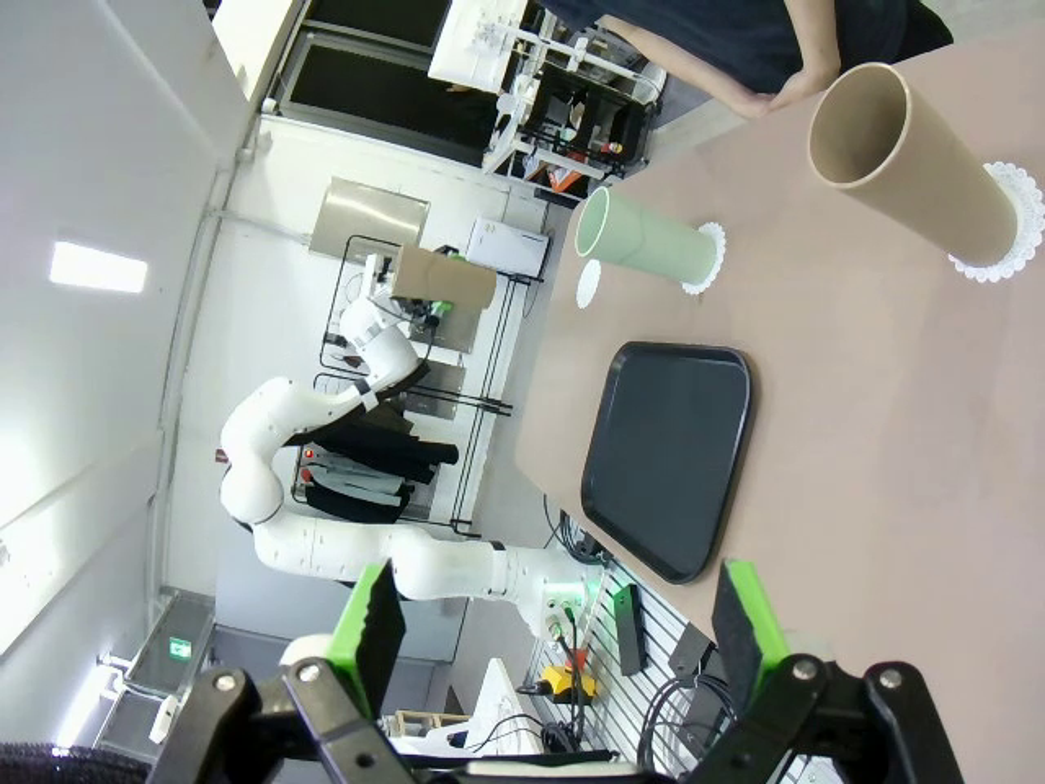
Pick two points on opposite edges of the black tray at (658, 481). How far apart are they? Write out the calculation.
Physical size ≈ 26.5 cm
Opposite edges: (639, 557), (692, 346)
Apparent size = √((692 - 639)² + (557 - 346)²) = 218 px
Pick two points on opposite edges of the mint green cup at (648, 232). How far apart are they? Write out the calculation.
Physical size ≈ 7.4 cm
Opposite edges: (639, 270), (654, 211)
Apparent size = √((654 - 639)² + (270 - 211)²) = 61 px
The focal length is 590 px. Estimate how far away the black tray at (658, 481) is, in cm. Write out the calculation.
Distance from the camera = focal length × physical size / apparent size = 590 × 26.5 / 218 = 71.7 cm
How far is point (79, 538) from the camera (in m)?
2.66
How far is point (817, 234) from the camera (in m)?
0.51
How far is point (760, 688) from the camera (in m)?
0.10
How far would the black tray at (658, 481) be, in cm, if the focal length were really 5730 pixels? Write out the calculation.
Distance from the camera = focal length × physical size / apparent size = 5730 × 26.5 / 218 = 696.5 cm
